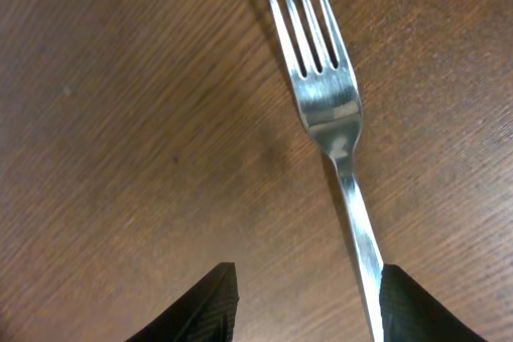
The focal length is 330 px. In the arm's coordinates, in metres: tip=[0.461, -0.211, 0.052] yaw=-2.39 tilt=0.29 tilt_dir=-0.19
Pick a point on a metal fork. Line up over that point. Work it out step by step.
Metal fork: at (326, 90)
Spot straight below the gripper: (326, 210)
Gap right in the picture ≈ -0.001 m
Gap up in the picture ≈ 0.054 m
Picture right, in the arm's axes = (cos(yaw), sin(yaw)) = (cos(-2.39), sin(-2.39)) = (-0.731, -0.683)
Picture up, in the arm's axes = (-sin(yaw), cos(yaw)) = (0.683, -0.731)
Move = gap right * picture right + gap up * picture up = -0.001 * (-0.731, -0.683) + 0.054 * (0.683, -0.731) = (0.038, -0.039) m
Target = tip + move = (0.461, -0.211) + (0.038, -0.039) = (0.499, -0.250) m
Distance to move = sqrt(0.038^2 + (-0.039)^2) = 0.054 m
Lined up before moving (within 0.02 m)? 0.054 >= 0.02, so no
